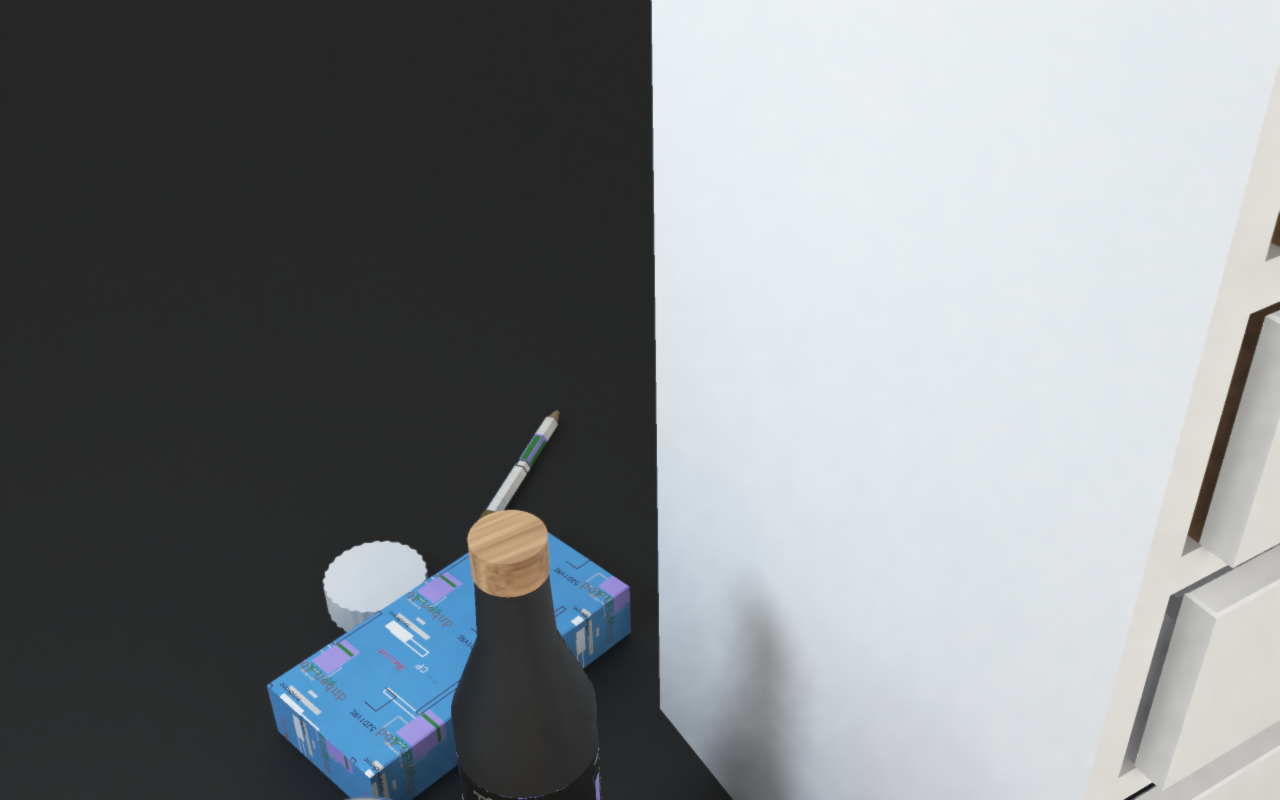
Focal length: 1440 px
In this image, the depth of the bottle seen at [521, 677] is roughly 22.1 inches.
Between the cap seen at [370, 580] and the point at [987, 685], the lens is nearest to the point at [987, 685].
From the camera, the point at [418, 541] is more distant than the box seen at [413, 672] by 5.3 inches.
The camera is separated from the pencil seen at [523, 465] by 36.3 inches.
